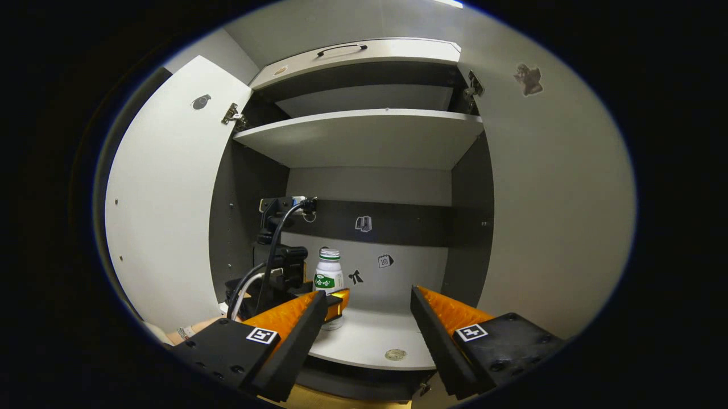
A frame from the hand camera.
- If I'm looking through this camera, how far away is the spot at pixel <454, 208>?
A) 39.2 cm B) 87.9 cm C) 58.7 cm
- A)
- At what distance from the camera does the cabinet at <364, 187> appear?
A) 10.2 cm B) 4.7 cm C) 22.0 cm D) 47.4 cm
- D)
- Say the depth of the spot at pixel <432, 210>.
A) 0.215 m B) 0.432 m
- B)
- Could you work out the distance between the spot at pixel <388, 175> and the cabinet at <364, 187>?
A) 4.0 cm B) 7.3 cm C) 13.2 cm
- B)
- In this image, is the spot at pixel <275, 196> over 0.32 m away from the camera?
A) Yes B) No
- A)
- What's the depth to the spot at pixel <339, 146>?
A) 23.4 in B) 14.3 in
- B)
